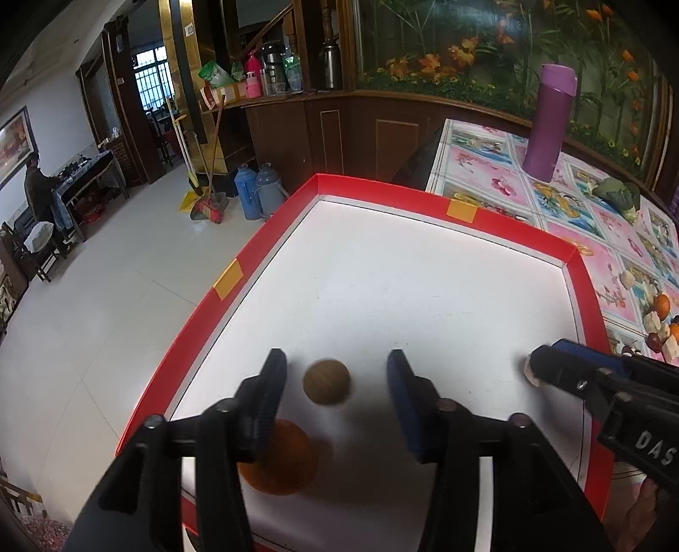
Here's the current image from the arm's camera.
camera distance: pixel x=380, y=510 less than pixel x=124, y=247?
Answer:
yes
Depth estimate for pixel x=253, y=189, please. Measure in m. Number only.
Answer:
1.42
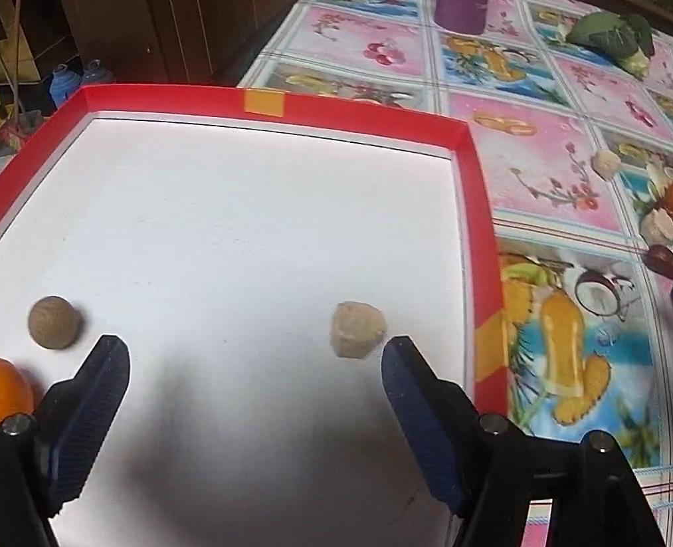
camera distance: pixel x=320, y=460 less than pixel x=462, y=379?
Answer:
yes
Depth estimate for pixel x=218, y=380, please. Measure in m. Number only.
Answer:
0.15
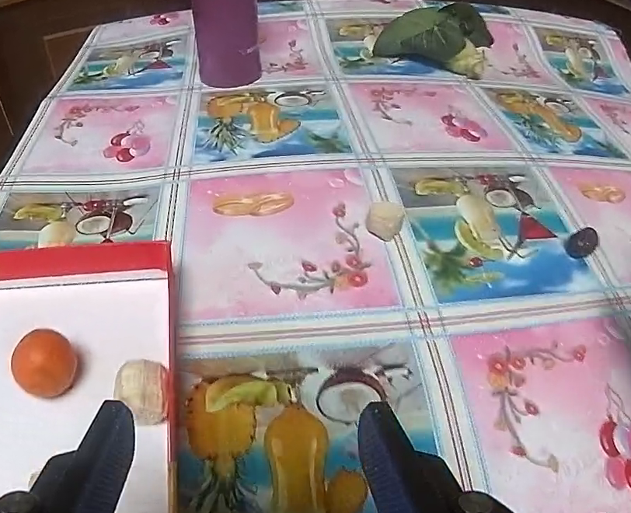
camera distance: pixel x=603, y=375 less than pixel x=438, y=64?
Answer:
yes
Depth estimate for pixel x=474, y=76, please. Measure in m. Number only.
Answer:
0.49
